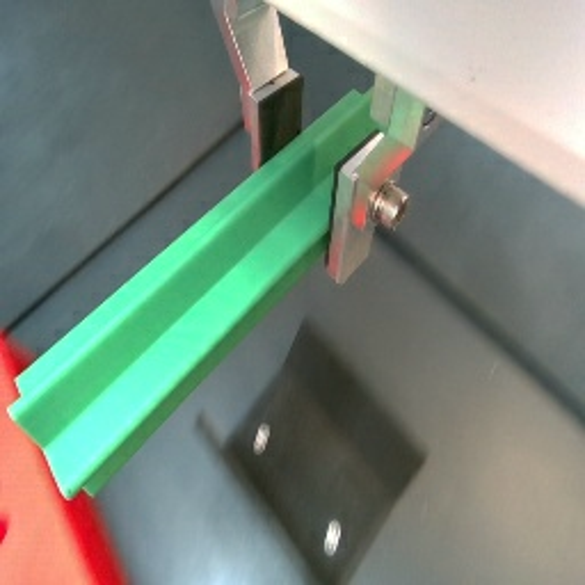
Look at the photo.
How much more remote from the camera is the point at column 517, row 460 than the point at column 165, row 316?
17 cm
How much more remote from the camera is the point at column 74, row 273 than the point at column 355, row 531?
10 cm
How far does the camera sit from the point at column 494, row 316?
31 cm
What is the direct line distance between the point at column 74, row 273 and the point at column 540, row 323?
44 cm
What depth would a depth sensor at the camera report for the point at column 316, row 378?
30 cm
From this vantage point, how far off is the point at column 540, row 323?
30 cm
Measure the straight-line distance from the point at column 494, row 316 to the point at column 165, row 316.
30 cm
